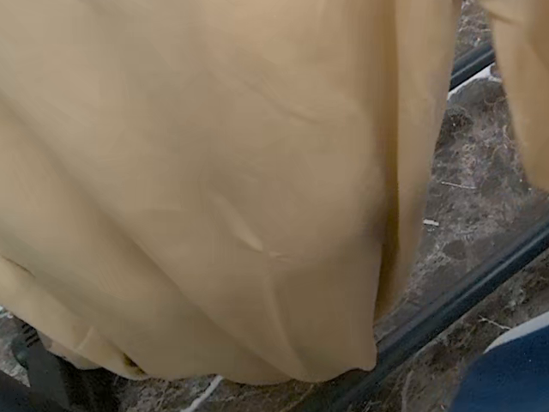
Q: Which sits further from the lens, the spot at pixel column 409, row 4 or the spot at pixel column 395, row 65?
A: The spot at pixel column 395, row 65 is more distant.
Q: Less than 8cm between the lens and the spot at pixel column 93, row 78?
A: no
Q: Of the spot at pixel column 170, row 163 and the spot at pixel column 167, row 290, which lies nearer to the camera?
A: It's the spot at pixel column 170, row 163.
Q: How far does the spot at pixel column 93, row 235 lie from the point of view of this shot?
A: Close to 28.4cm.
